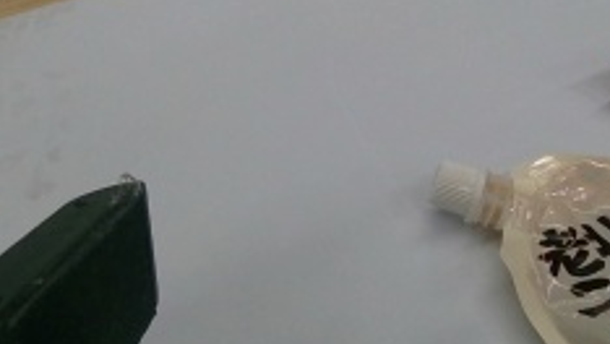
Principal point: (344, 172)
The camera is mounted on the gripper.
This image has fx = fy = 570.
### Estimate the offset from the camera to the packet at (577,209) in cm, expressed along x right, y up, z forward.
[8.3, -1.4, 20.3]

